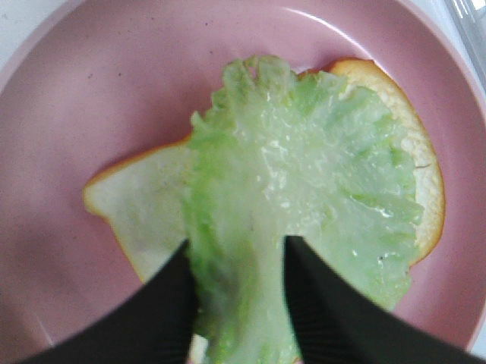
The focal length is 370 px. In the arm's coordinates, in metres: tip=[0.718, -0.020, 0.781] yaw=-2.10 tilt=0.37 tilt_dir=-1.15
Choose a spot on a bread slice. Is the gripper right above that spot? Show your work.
Bread slice: at (145, 205)
Spot straight below the gripper: (241, 263)
Gap right in the picture ≈ -0.029 m
Gap up in the picture ≈ 0.016 m
Picture right, in the arm's axes = (cos(yaw), sin(yaw)) = (cos(-2.10), sin(-2.10)) = (-0.505, -0.863)
Picture up, in the arm's axes = (-sin(yaw), cos(yaw)) = (0.863, -0.505)
Move = gap right × picture right + gap up × picture up = -0.029 × (-0.505, -0.863) + 0.016 × (0.863, -0.505) = (0.028, 0.017) m
New position = tip + move = (0.718, -0.020) + (0.028, 0.017) = (0.746, -0.003) m
Length of the move = √(0.028² + 0.017²) = 0.033 m
Lined up (within 0.02 m)? 0.033 ≥ 0.02, so no
